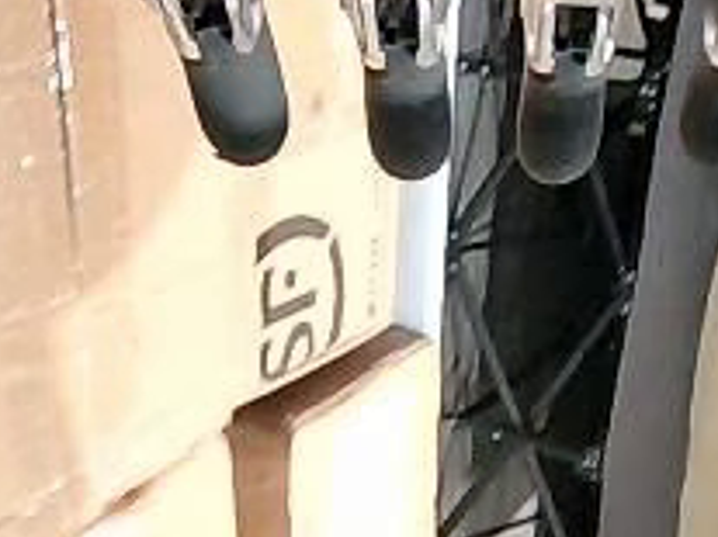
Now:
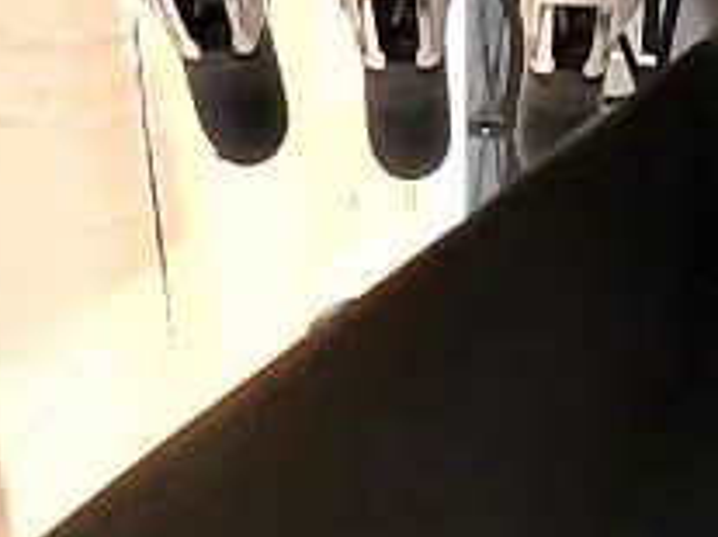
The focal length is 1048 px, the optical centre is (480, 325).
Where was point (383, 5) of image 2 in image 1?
on the gripper
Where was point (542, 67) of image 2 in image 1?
on the gripper
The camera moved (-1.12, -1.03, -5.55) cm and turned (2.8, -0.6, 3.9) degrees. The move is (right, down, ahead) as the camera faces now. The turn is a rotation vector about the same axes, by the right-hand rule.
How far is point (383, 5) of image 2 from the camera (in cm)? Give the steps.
Same point in image 1: it moves with the camera, so can't triangulate
Depth by eye ≈ 13.9 cm
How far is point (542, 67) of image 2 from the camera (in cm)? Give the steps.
Same point in image 1: it moves with the camera, so can't triangulate
Depth by eye ≈ 14.6 cm
